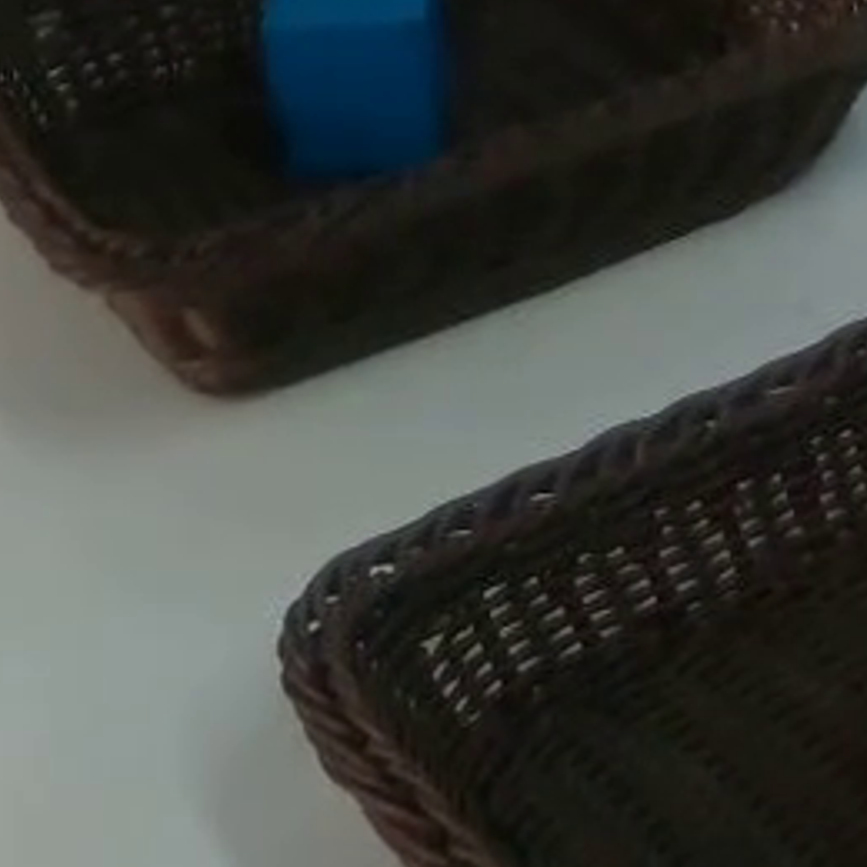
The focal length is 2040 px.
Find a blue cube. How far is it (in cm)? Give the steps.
Location: (351, 28)
Edges: (264, 63), (444, 51)
Apparent size = sqrt((444 - 264)^2 + (63 - 51)^2) = 180 px
Real size ≈ 5.4 cm
Distance from the camera = focal length * real size / apparent size = 2040 * 5.4 / 180 = 61.2 cm
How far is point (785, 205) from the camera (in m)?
0.653
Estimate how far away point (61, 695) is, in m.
0.532
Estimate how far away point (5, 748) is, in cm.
52.2
